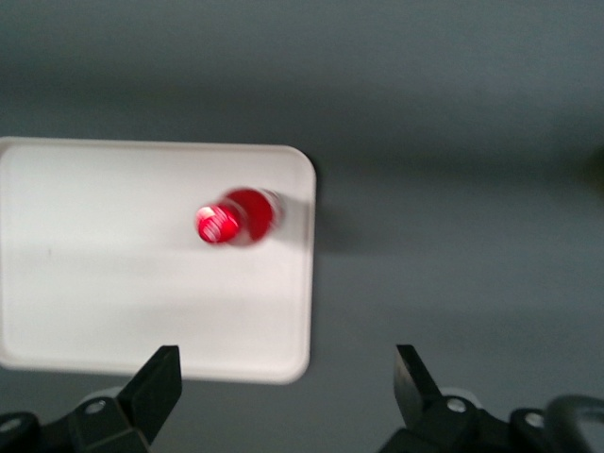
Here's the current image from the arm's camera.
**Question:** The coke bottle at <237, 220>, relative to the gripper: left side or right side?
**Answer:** left

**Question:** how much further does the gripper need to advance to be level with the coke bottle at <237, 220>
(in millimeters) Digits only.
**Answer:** 88

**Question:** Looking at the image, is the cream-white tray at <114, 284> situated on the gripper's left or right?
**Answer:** left

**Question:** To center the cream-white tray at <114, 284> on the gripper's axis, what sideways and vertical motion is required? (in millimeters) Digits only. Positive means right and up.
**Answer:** [-213, -47]

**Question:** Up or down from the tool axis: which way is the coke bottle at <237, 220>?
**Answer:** up

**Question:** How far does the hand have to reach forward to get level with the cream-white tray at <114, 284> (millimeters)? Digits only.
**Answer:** 258

